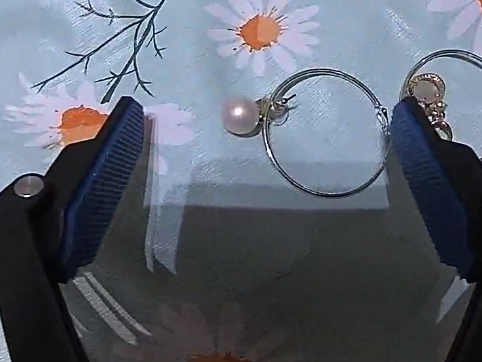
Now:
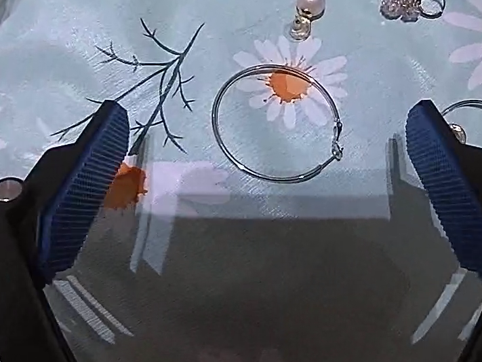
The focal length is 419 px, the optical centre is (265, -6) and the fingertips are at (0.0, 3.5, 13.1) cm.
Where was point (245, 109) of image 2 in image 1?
[214, 57]
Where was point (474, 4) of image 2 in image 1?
out of view
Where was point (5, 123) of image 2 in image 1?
out of view
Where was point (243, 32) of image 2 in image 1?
out of view
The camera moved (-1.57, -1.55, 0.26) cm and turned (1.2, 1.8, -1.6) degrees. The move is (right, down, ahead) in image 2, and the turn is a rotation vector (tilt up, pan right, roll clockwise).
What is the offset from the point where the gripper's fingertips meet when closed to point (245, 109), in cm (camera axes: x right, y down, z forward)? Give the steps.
In image 1: (214, 57)
Lens distortion: small
With the camera's turn undone = (214, 57) rotated by (-1.2, -1.8, 1.6) degrees = (199, 65)
Parallax in x = 199 - 245 = -46 px
Pixels from centre = 199 - 265 = -66 px
Depth = (focal length * move right - pixels from centre * move ahead) / parallax = (419 * (-1.57) - (-66) * 0.26) / (-46) = (-657.83 - (-17.16)) / (-46) = -640.67 / (-46) = 13.9 cm
Right of the camera = (x - centre x) * depth / focal length = (245 - 265) * 13.9 / 419 = -0.7 cm
Down from the camera = (y - centre y) * depth / focal length = (109 - (-6)) * 13.9 / 419 = 3.8 cm
From the fingertips = (right, down, depth) - fingertips = (-0.7, 3.8, 13.9) - (0.0, 3.5, 13.1) = (-0.7, 0.3, 0.8) cm
Between the fingers? maybe
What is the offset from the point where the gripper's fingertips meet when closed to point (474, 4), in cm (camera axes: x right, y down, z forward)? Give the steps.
In image 1: out of view, so can't triangulate
Depth by eye ≈ 17.4 cm
Right of the camera ≈ 9.5 cm
Down from the camera ≈ 0.4 cm
From the fingertips = (right, down, depth) - fingertips = (9.5, 0.4, 17.4) - (0.0, 3.5, 13.1) = (9.5, -3.1, 4.3) cm
Between the fingers? no
